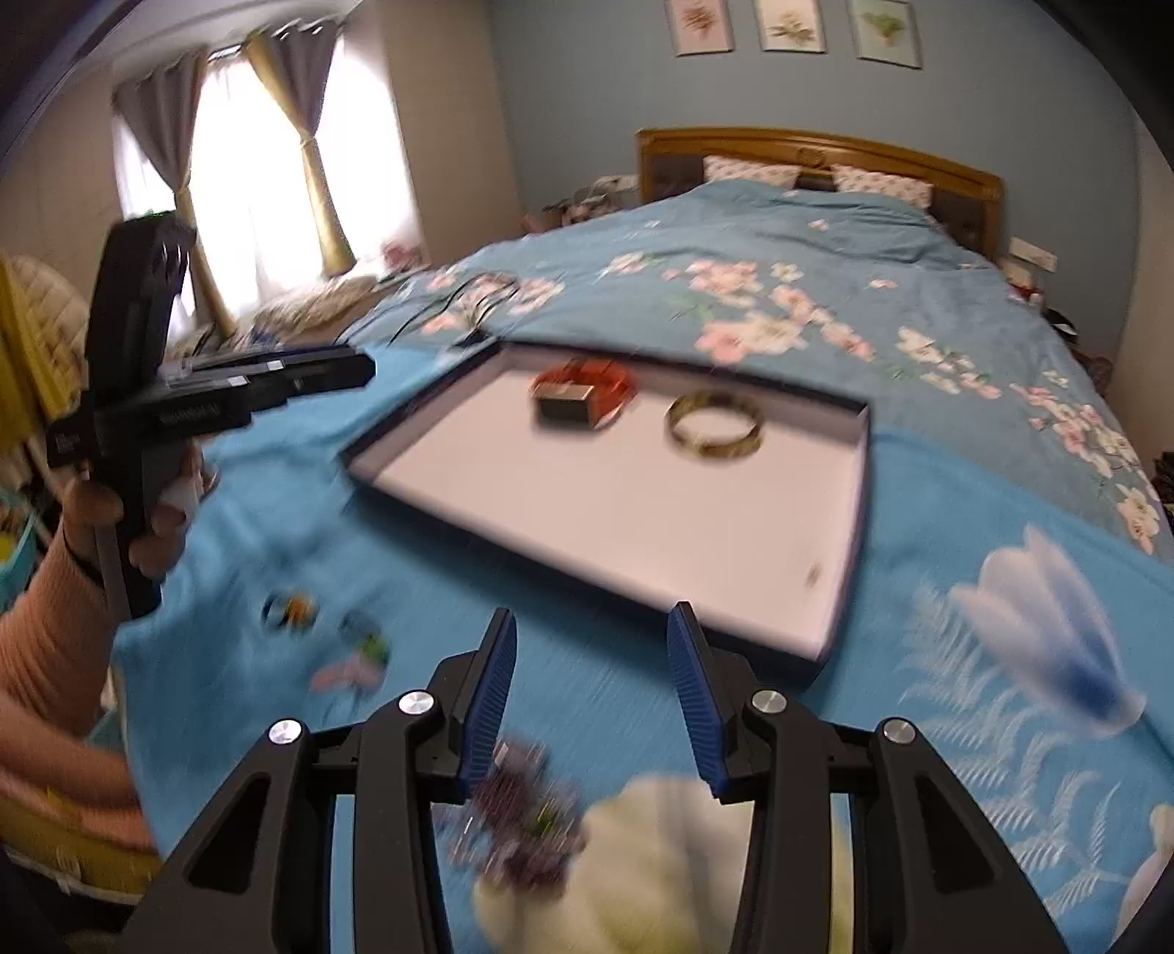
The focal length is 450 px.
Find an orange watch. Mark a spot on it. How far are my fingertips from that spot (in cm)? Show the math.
Where the fingertips would meet: pixel (593, 632), depth ≈ 12.9 cm
Orange watch: pixel (585, 392), depth ≈ 28.3 cm
Forward = object depth - fingertip depth = 28.3 - 12.9 = 15.4 cm
Right of the fingertips ≈ -0.4 cm
Down from the fingertips ≈ -11.1 cm
Straight-line distance = √(forward² + right² + down²) = √(15.4² + (-0.4)² + (-11.1)²) = 19.0 cm
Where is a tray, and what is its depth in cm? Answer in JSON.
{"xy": [756, 538], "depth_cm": 21.2}
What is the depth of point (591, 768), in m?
0.14
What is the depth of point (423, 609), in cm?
20.7
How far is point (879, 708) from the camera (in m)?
0.14
